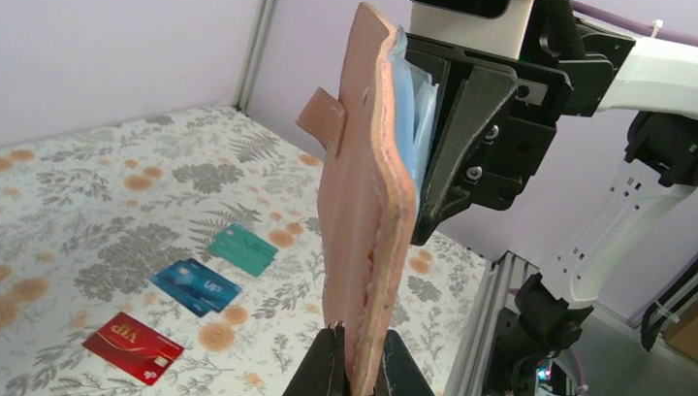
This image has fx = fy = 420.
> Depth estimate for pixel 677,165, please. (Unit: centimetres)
42.2
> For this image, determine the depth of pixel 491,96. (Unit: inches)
6.4
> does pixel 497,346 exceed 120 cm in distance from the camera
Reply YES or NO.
NO.
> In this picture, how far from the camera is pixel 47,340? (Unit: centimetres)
41.0
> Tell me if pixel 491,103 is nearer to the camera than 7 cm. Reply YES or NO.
NO.
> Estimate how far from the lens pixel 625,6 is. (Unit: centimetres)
67.8
